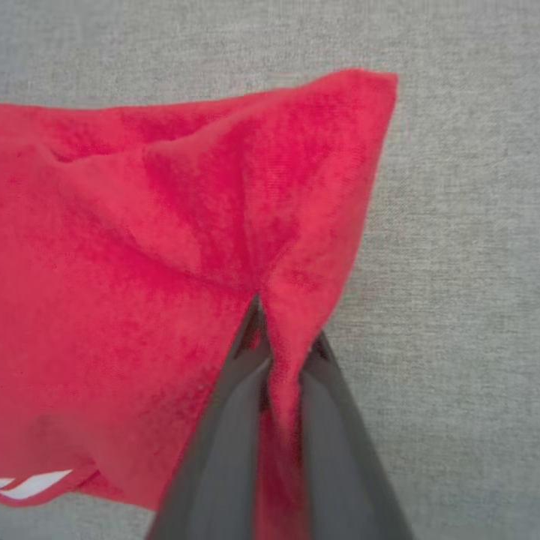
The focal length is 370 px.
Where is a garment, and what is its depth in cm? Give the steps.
Position in the image: (62, 241)
Opposite edges: (74, 489), (115, 108)
Apparent size = √((115 − 74)² + (489 − 108)²) = 383 px
Actual size ≈ 15.5 cm
Distance from the camera = focal length × actual size / apparent size = 370 × 15.5 / 383 = 15.0 cm
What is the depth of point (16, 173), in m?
0.148
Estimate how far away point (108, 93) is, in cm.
16.9
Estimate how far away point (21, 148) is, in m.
0.148
